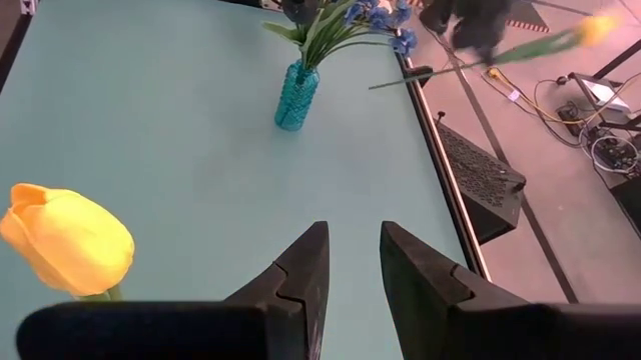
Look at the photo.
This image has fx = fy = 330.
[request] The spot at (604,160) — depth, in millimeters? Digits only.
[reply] 2453
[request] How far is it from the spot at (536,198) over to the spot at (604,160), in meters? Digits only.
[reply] 0.939
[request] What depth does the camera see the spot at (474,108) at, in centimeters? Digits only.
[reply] 228.6
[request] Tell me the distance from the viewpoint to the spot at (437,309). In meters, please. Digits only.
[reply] 0.064
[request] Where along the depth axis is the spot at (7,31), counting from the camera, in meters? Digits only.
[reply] 0.513
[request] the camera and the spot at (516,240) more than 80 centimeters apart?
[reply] yes
